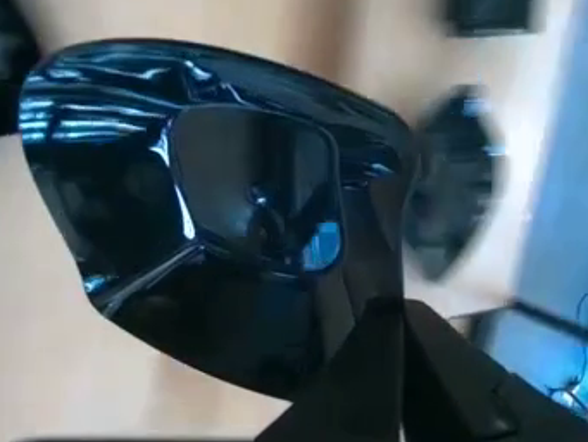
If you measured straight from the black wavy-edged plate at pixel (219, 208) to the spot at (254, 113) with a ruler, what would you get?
It's about 0.021 meters.

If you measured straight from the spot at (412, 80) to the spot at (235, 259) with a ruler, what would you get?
It's about 0.285 meters.

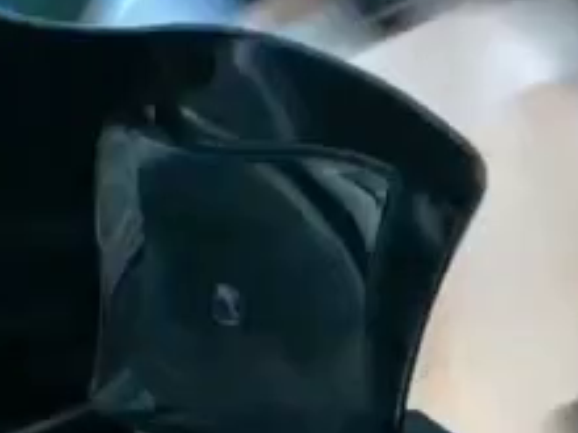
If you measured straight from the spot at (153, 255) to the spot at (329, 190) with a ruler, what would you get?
It's about 0.030 meters.

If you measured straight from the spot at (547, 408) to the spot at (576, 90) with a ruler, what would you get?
It's about 0.167 meters.

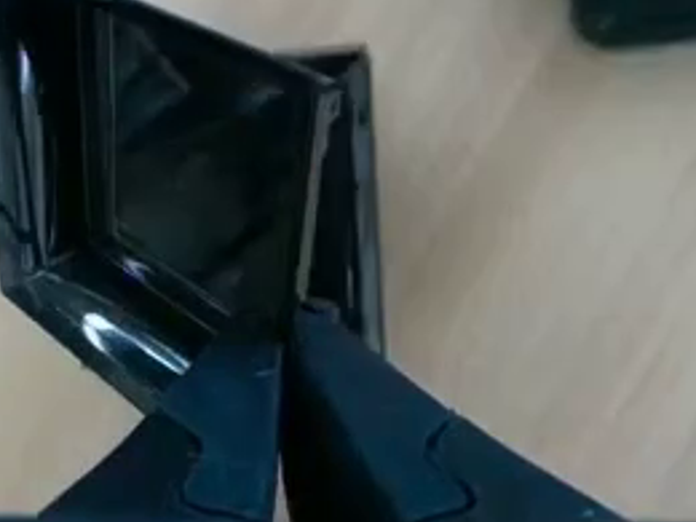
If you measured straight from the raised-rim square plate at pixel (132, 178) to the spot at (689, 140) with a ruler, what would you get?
It's about 0.127 meters.

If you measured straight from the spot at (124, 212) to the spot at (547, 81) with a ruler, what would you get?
It's about 0.111 meters.

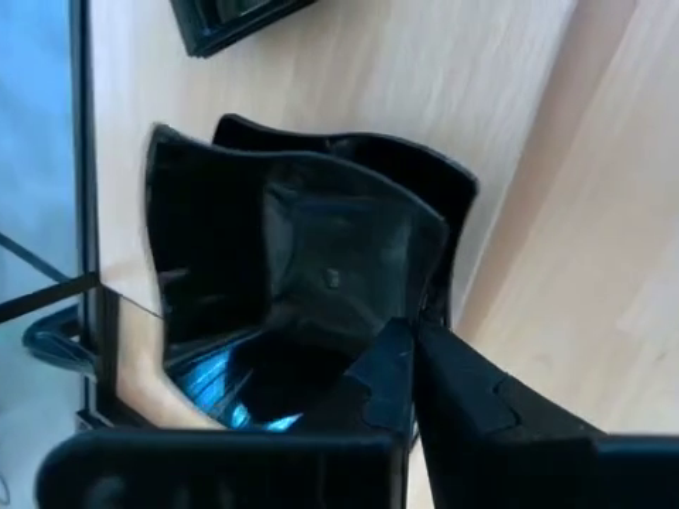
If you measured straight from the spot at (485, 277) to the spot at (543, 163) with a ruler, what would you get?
It's about 0.056 meters.

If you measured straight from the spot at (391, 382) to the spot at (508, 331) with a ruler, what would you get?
It's about 0.154 meters.

